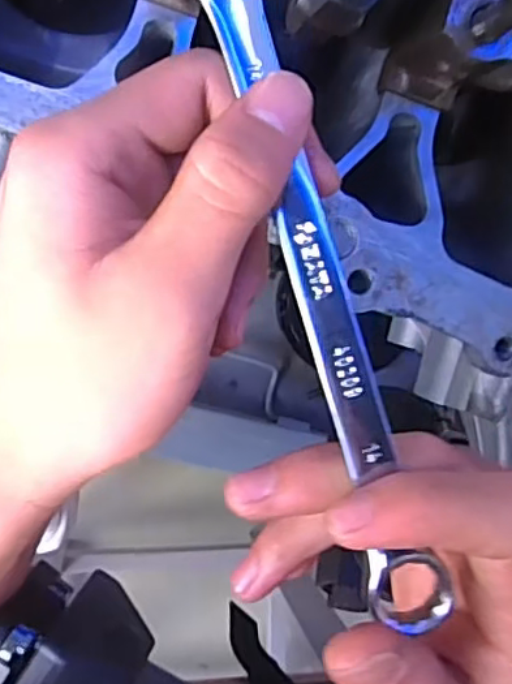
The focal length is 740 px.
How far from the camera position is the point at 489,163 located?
341 millimetres

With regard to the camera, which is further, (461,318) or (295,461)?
(461,318)

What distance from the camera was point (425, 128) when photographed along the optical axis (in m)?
0.250

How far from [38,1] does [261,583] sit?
246 millimetres

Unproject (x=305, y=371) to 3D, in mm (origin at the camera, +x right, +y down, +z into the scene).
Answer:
(52, 31, 795)

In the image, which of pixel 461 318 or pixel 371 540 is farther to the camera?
pixel 461 318

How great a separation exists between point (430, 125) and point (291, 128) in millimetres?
104

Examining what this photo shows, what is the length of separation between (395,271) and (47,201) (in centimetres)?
13.4

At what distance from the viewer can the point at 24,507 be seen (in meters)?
0.185

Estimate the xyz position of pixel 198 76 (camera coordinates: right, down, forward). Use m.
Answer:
(-0.013, -0.062, 0.170)

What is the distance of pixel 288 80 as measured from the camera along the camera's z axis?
16.5cm

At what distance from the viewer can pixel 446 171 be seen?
35.6 cm

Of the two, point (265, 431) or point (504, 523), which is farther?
point (265, 431)

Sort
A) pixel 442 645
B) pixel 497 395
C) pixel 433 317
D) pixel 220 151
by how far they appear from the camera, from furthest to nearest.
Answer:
1. pixel 497 395
2. pixel 433 317
3. pixel 442 645
4. pixel 220 151

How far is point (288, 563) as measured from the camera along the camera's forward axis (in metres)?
0.219

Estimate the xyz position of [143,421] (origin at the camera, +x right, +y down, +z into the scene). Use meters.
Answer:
(-0.026, 0.018, 0.171)

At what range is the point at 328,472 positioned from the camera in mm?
181

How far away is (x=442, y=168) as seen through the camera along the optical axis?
357mm

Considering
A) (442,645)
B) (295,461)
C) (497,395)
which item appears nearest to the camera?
(295,461)

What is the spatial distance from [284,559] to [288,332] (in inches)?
21.21

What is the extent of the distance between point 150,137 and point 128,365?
0.172 feet

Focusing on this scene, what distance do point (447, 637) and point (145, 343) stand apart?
117mm

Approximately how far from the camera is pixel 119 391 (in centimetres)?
16.4
